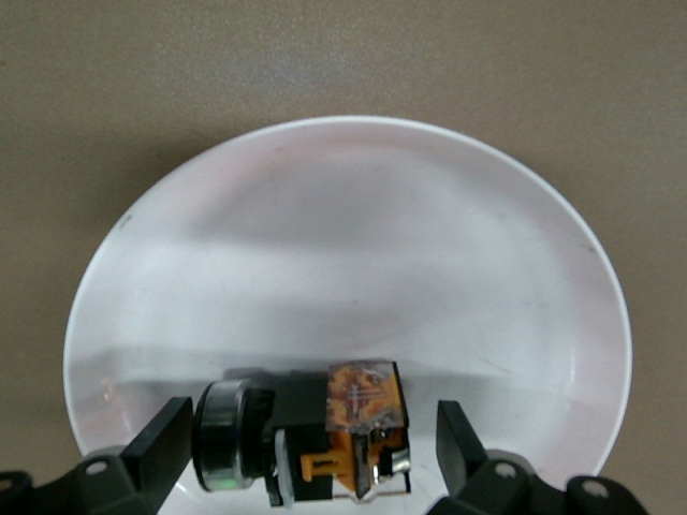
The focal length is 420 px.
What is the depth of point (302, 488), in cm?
12.5
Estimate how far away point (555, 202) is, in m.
0.120
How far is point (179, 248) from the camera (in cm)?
13.2
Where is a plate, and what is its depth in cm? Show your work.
Pixel: (318, 241)
Edges: (71, 315), (626, 315)
Size in pixels = 626 - 71 = 555 px
Physical size: about 16.9 cm
Distance = focal length * physical size / size in pixels = 420 * 16.9 / 555 = 12.8 cm
